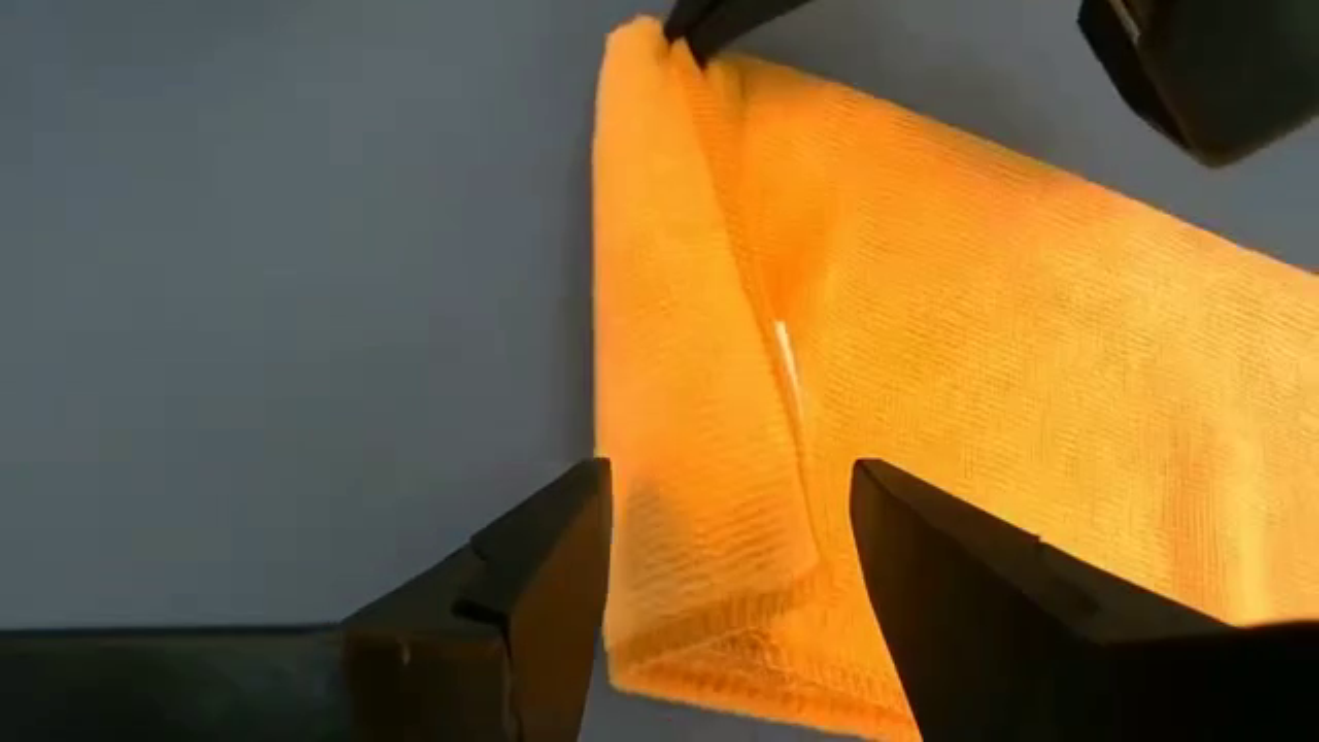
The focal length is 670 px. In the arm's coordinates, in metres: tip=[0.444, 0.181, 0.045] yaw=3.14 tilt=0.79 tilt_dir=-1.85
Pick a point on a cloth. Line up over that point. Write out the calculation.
Cloth: pixel (887, 297)
Where the gripper would land: (711, 500)
Error right in the picture ≈ 0.054 m
Error up in the picture ≈ 0.057 m
Picture right, in the arm's axes = (cos(yaw), sin(yaw)) = (cos(3.14), sin(3.14)) = (-1.000, 0.002)
Picture up, in the arm's axes = (-sin(yaw), cos(yaw)) = (-0.002, -1.000)
Move = error right * picture right + error up * picture up = 0.054 * (-1.000, 0.002) + 0.057 * (-0.002, -1.000) = (-0.054, -0.057) m
Target = tip + move = (0.444, 0.181) + (-0.054, -0.057) = (0.390, 0.124) m
Distance to move = sqrt((-0.054)^2 + (-0.057)^2) = 0.079 m
Lined up already (within 0.02 m)? 0.079 >= 0.02, so no
